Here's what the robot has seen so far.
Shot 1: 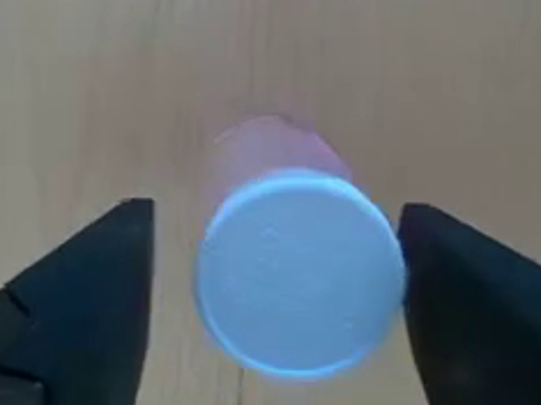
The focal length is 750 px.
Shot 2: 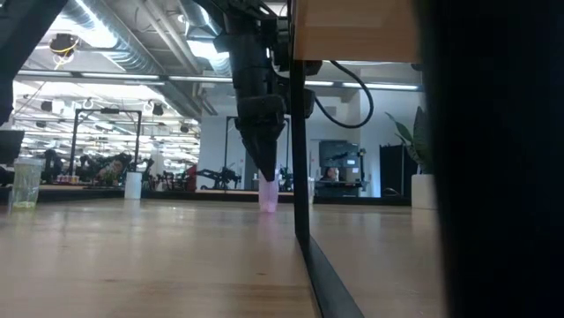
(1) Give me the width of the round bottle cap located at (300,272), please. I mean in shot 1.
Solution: around 27 millimeters
